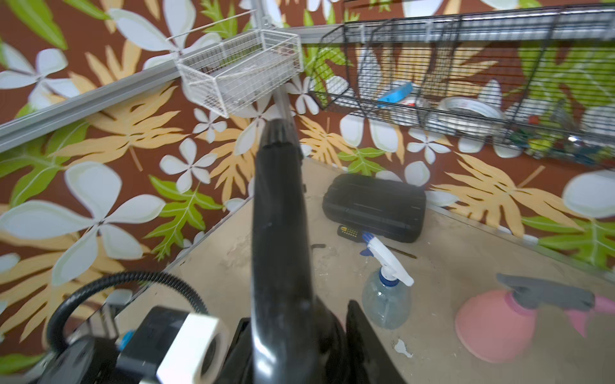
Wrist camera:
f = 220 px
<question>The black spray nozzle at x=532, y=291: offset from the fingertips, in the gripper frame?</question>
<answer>right 27.1cm, down 12.8cm and forward 12.1cm</answer>
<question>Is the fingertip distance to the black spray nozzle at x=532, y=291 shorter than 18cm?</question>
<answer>no</answer>
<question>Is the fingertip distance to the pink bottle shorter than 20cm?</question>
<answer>no</answer>
